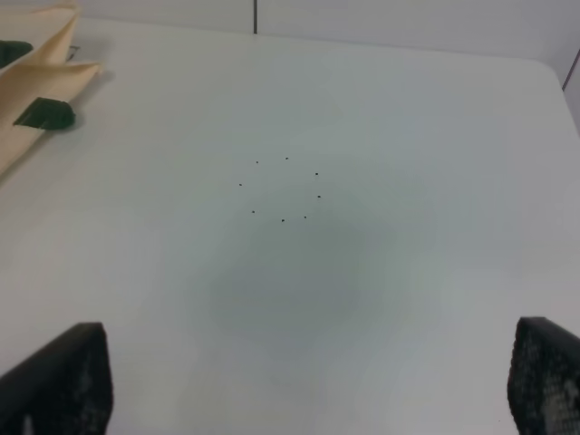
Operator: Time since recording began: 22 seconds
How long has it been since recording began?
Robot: 22 seconds
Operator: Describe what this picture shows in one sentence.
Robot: A mostly bare, pale table has a ring of small black dots in the middle, a beige item with dark green patches at the top left, and dark gripper fingers at the lower left and right edges.
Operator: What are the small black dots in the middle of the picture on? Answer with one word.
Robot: Table
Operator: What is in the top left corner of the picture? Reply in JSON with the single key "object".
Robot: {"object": "beige paper- or cloth-like item with dark green patches"}
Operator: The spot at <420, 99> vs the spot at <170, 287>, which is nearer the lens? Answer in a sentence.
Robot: That's the spot at <170, 287>.
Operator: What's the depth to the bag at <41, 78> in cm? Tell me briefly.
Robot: Depth: 60.4 centimeters.
